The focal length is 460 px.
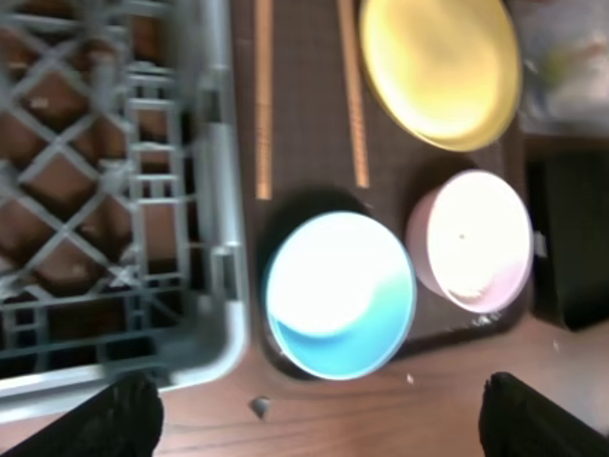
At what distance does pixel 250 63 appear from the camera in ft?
1.173

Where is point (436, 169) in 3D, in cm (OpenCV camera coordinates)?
(12.4, -5.5, 43.3)

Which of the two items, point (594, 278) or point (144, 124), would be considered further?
point (594, 278)

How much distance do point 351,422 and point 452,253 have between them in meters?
0.178

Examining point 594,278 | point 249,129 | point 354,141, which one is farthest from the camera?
point 594,278

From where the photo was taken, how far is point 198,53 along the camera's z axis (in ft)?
0.853

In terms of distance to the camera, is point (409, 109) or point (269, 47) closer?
point (269, 47)

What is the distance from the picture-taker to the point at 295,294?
36.1 centimetres

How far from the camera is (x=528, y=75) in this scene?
1.590 feet

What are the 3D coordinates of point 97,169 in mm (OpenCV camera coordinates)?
(-135, -38, 303)

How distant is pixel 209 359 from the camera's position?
0.795 ft

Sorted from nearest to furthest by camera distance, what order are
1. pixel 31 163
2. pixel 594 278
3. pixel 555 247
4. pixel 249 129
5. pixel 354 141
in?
1. pixel 31 163
2. pixel 249 129
3. pixel 354 141
4. pixel 555 247
5. pixel 594 278

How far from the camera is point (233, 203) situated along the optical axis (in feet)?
0.814

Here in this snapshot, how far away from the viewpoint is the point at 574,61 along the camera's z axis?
43.7 centimetres

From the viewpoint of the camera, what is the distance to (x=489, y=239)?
0.441 metres

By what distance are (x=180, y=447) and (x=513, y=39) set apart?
479 mm

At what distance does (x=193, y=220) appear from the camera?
324mm

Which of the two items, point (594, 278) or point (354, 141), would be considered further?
point (594, 278)

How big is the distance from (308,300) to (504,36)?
334 mm

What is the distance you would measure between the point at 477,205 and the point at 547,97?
0.546 feet

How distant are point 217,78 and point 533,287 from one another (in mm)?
386

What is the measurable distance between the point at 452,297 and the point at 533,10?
1.081ft

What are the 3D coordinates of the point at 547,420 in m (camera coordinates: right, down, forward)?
(0.037, 0.030, 0.069)
